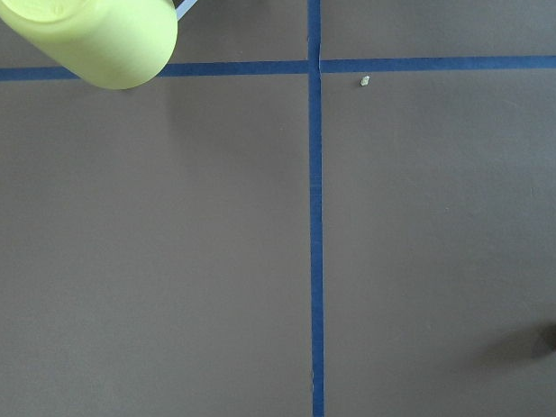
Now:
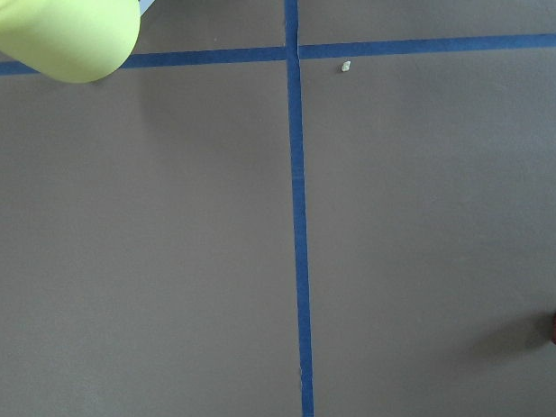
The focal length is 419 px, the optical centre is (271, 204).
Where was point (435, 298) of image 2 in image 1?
[445, 306]
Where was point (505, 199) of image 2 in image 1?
[515, 212]
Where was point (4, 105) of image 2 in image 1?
[36, 108]
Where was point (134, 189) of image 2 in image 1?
[158, 192]
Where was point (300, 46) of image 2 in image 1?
[322, 60]
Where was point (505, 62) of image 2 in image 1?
[517, 81]
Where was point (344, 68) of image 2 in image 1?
[363, 83]
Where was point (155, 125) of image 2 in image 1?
[180, 132]
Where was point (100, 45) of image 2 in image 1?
[143, 55]
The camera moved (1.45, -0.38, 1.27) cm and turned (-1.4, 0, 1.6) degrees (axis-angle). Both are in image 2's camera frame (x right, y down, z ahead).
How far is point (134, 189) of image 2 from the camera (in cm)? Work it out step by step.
Same point in image 1: (158, 192)
Lens distortion: small
Without the rotation = (158, 192) rotated by (1.4, 0, -1.6) degrees = (157, 185)
Parallax in x = 157 - 134 = 23 px
Pixels from centre = 157 - 271 = -114 px
Depth = (focal length * move right - pixels from centre * move ahead) / parallax = (419 * 1.45 - (-114) * 1.27) / 23 = (607.55 - (-144.78)) / 23 = 752.33 / 23 = 32.7 cm
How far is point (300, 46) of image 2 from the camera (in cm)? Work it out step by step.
Same point in image 1: (322, 60)
Lens distortion: small
Without the rotation = (322, 60) rotated by (1.4, 0, -1.6) degrees = (318, 47)
Parallax in x = 318 - 300 = 18 px
Pixels from centre = 318 - 271 = 47 px
Depth = (focal length * move right - pixels from centre * move ahead) / parallax = (419 * 1.45 - 47 * 1.27) / 18 = (607.55 - 59.69) / 18 = 547.86 / 18 = 30.4 cm
